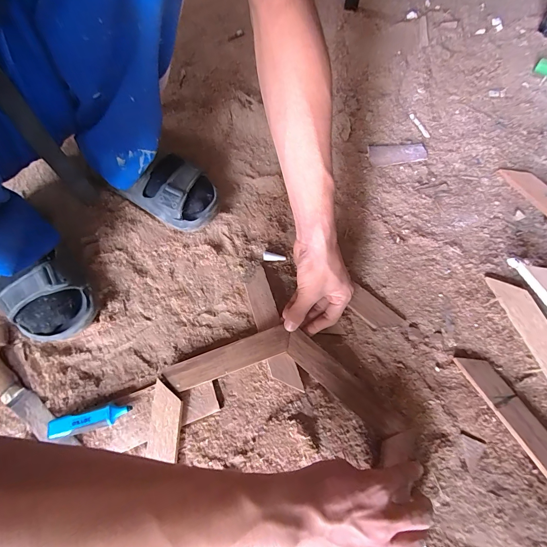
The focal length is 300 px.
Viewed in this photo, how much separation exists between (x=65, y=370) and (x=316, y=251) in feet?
1.271

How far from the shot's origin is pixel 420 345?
1.373 feet

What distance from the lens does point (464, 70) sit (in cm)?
65.7

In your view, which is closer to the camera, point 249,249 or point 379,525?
point 379,525

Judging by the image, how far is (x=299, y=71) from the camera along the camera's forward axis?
315 mm

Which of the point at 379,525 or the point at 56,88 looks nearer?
the point at 379,525

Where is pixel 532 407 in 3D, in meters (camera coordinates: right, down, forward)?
(0.330, 0.170, 0.385)

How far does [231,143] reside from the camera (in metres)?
0.603

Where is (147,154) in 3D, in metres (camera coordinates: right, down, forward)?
(-0.179, -0.168, 0.421)

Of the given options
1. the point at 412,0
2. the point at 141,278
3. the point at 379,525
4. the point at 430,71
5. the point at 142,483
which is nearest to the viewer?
the point at 142,483

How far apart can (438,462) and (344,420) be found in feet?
0.380

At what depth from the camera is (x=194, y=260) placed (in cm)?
48.2

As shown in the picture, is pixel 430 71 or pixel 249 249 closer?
pixel 249 249

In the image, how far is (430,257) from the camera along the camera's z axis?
0.482 m

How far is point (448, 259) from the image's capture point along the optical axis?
0.477m

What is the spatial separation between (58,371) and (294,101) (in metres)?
0.468

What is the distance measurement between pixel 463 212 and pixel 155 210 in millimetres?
519

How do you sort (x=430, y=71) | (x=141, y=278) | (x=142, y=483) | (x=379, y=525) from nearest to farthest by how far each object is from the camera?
(x=142, y=483)
(x=379, y=525)
(x=141, y=278)
(x=430, y=71)

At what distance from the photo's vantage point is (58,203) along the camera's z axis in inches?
21.46

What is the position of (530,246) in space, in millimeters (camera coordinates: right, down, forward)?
(414, -43, 487)

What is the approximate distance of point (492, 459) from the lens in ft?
1.163

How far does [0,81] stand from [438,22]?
34.22 inches

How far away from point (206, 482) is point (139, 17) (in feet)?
1.212
